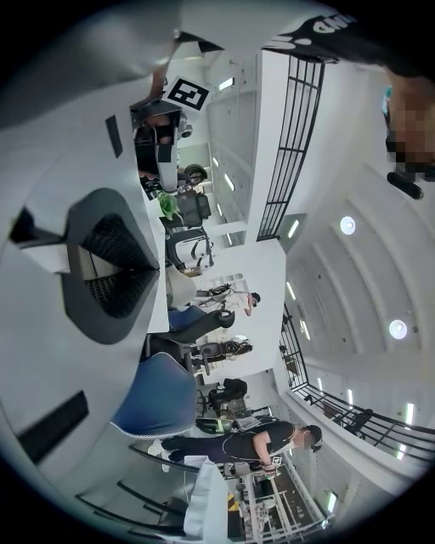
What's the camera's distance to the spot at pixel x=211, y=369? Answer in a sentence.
The distance between the lens and the spot at pixel x=211, y=369 is 2.52 m.
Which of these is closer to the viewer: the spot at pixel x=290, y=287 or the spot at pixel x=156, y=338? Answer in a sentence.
Of the spot at pixel x=290, y=287 and the spot at pixel x=156, y=338, the one in front from the camera's view is the spot at pixel x=156, y=338.
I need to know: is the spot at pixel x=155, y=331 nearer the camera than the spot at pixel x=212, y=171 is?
yes
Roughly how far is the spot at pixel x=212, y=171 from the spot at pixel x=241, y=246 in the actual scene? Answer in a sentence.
The spot at pixel x=212, y=171 and the spot at pixel x=241, y=246 sit about 4.60 m from each other.
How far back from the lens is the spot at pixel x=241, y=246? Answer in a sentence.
From the viewpoint of this photo, the spot at pixel x=241, y=246 is 4.32 m away.
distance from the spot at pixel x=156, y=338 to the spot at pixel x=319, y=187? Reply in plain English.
Straight-line distance, the spot at pixel x=156, y=338 to the spot at pixel x=319, y=187: 5.09 m.
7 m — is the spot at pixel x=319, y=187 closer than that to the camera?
yes
